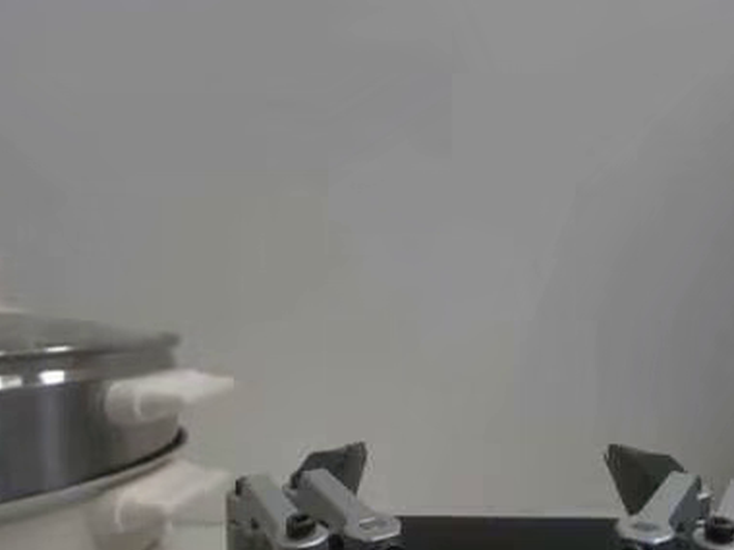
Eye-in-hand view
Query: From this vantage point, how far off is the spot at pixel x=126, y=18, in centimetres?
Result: 73.7 centimetres
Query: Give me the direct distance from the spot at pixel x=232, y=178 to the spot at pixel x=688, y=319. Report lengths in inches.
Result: 20.8 inches
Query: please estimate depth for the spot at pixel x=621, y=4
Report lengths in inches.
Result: 26.8 inches
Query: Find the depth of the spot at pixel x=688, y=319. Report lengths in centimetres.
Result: 66.3 centimetres
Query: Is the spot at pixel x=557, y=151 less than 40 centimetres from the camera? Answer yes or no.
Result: No
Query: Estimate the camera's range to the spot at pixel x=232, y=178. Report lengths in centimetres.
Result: 72.2 centimetres
